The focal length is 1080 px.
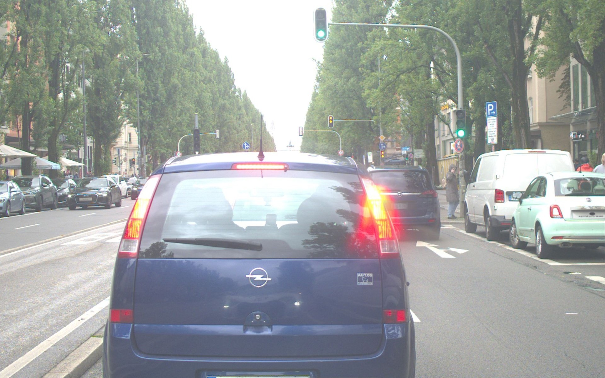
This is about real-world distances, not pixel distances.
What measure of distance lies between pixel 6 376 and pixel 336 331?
10.5ft

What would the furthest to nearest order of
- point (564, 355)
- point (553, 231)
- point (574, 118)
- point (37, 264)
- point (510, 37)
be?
point (574, 118) → point (510, 37) → point (553, 231) → point (37, 264) → point (564, 355)

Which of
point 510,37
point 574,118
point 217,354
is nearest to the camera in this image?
point 217,354

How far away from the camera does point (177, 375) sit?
5.31 metres

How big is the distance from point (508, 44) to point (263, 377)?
134 ft

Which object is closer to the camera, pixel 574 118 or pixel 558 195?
pixel 558 195

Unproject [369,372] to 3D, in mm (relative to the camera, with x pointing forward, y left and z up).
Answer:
(5327, -341, -920)

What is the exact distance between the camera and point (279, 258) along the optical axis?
5.35m

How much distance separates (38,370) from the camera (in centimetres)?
764

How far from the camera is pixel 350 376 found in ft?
17.4

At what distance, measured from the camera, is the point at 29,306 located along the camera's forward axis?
11.3 m

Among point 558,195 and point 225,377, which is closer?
point 225,377

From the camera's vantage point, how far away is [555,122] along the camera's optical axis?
7185 centimetres

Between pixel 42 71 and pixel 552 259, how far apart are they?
48558 mm

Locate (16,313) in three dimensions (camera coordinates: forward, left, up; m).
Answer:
(10.65, 2.80, -1.26)

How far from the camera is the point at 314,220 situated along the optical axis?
6.07m

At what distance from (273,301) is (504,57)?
4069 centimetres

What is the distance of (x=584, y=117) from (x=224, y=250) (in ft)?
196

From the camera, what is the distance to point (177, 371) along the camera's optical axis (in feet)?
17.3

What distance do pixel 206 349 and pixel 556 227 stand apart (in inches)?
538

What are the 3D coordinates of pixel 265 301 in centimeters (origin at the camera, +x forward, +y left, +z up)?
(533, 17, -57)

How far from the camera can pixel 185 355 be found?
17.4 feet

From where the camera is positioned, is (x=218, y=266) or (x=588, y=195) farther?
(x=588, y=195)
